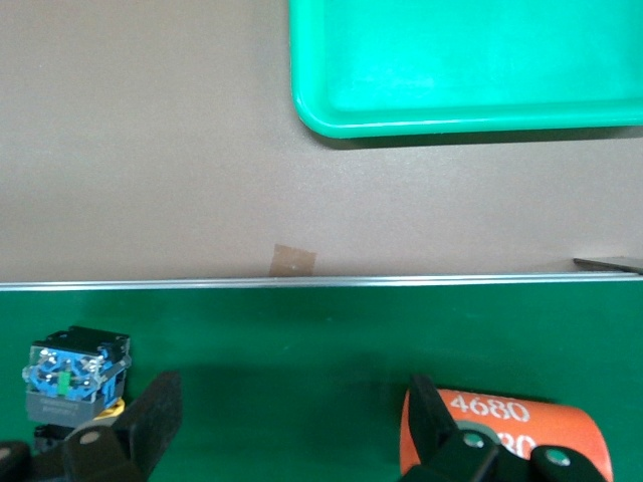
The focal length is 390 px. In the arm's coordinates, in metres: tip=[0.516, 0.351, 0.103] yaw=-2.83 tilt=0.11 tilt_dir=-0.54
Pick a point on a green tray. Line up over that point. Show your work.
Green tray: pixel (385, 67)
Spot straight below the gripper: (307, 354)
Error right in the image ~ 0.048 m
Error up in the image ~ 0.172 m
Image right, in the arm's axes = (cos(yaw), sin(yaw)) = (cos(-2.83), sin(-2.83)) = (-0.952, -0.307)
Image up, in the arm's axes = (-sin(yaw), cos(yaw)) = (0.307, -0.952)
Move = error right * image right + error up * image up = 0.048 * (-0.952, -0.307) + 0.172 * (0.307, -0.952) = (0.007, -0.178) m
New position = tip + move = (0.516, 0.351) + (0.007, -0.178) = (0.523, 0.173) m
Distance to move = sqrt(0.007**2 + (-0.178)**2) = 0.178 m
Lined up before moving (within 0.02 m)? 0.178 >= 0.02, so no
